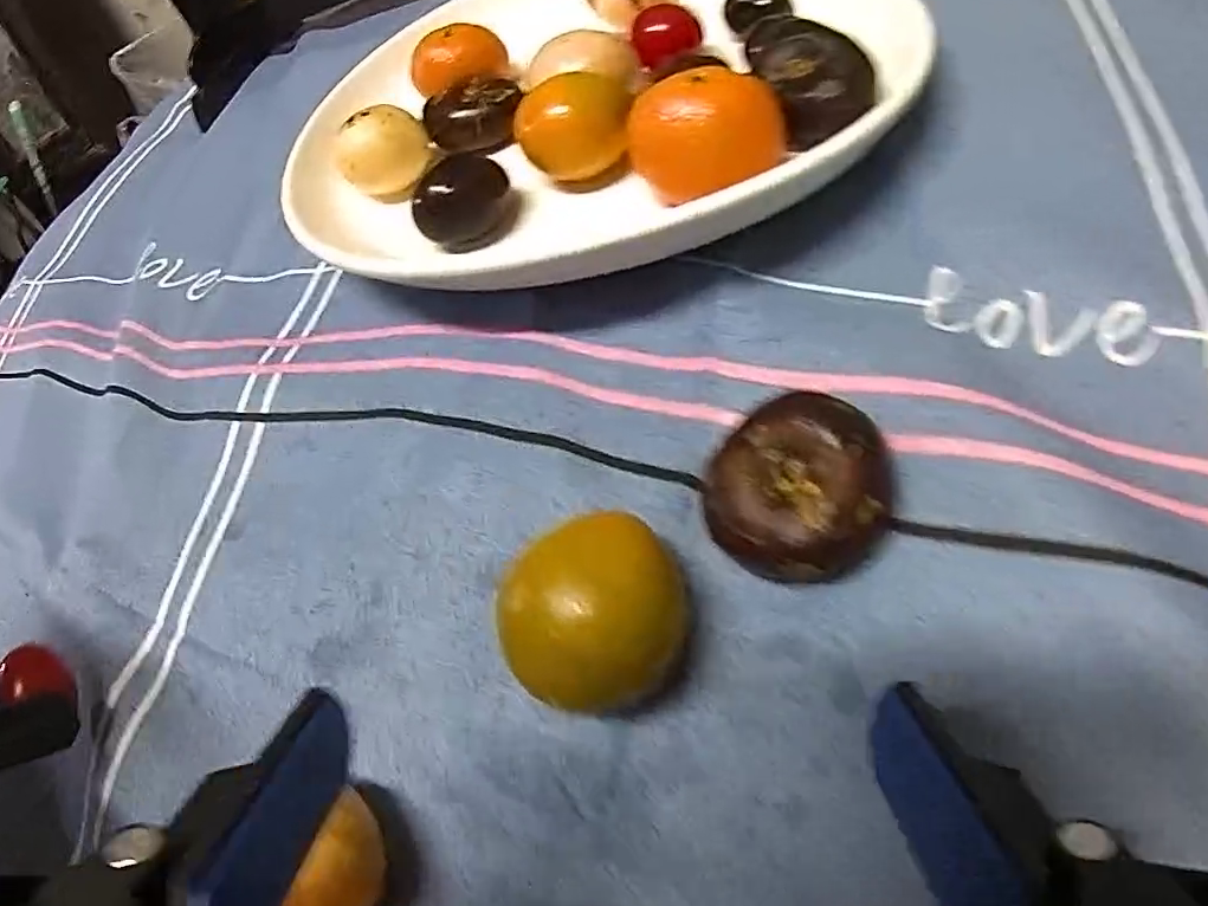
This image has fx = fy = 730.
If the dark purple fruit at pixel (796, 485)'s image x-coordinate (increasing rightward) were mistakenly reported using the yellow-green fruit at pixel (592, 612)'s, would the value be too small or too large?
too small

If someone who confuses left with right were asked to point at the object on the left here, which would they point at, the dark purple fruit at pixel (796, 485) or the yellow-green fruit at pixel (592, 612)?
the dark purple fruit

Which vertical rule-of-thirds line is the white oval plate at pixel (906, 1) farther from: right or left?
left

